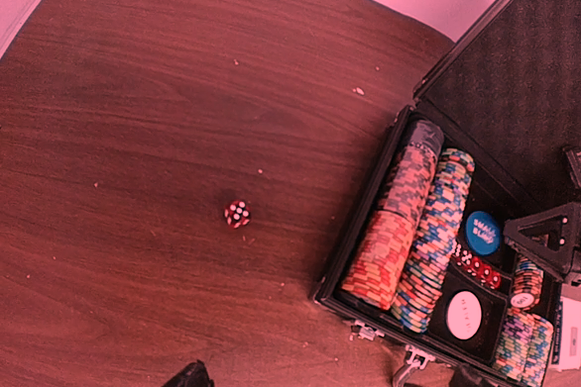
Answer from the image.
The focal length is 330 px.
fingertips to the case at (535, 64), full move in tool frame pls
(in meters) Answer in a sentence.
Relative to the gripper's fingertips, the case at (535, 64) is positioned 0.195 m to the right, 0.110 m up and 0.227 m forward.
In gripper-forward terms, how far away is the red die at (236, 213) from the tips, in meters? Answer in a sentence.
The remaining forward travel before the fingers are even with the red die at (236, 213) is 0.149 m.
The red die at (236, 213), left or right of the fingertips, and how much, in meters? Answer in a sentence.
In the left-right direction, the red die at (236, 213) is displaced from the claw by 0.067 m to the left.
